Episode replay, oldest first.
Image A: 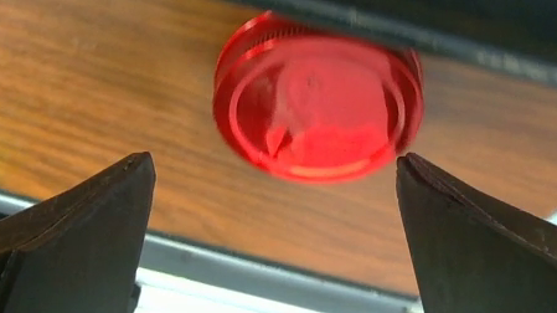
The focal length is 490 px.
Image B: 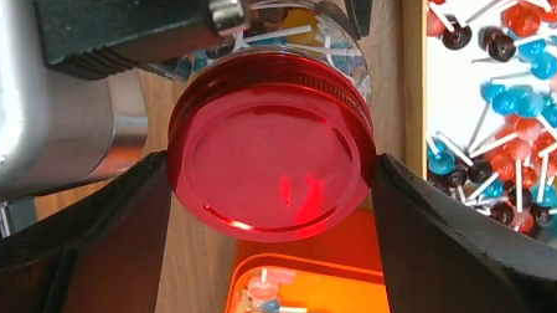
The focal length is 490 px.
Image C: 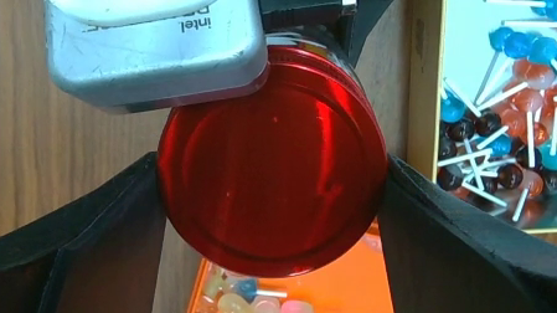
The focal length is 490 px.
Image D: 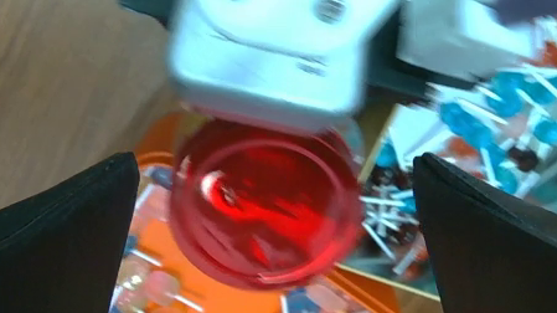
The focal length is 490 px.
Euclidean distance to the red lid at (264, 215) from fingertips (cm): 1.6
